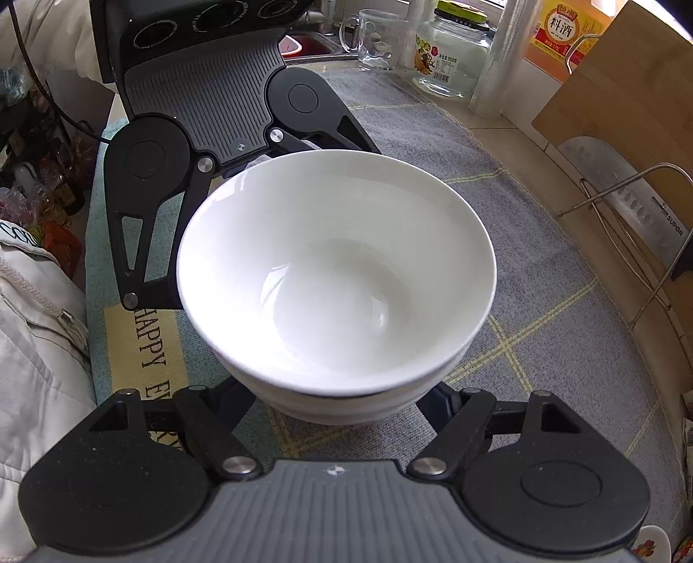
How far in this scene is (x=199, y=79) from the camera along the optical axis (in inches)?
4.48

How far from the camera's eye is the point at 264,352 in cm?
11.3

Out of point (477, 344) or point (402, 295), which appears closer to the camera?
point (402, 295)

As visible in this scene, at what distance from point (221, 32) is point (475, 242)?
145 millimetres

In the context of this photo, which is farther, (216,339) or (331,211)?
(331,211)

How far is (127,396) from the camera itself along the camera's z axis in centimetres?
8.0

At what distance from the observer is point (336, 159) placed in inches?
4.88

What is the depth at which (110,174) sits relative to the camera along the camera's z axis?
0.106m

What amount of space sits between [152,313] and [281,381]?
160mm

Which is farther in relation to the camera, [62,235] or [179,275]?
[62,235]

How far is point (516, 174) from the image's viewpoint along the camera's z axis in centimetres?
30.6

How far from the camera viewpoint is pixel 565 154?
0.251 m

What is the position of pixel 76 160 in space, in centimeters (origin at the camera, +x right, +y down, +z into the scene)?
(-141.4, -74.5, 121.6)

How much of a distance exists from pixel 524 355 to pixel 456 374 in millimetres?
59

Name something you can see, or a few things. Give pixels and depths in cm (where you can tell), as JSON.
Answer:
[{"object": "glass mug", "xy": [372, 41]}, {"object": "jar", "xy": [453, 56], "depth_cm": 32.3}]

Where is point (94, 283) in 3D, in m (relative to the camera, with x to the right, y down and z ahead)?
(-0.179, -0.010, 0.191)

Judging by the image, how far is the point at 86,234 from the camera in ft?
0.701

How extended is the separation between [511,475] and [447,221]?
0.093 m
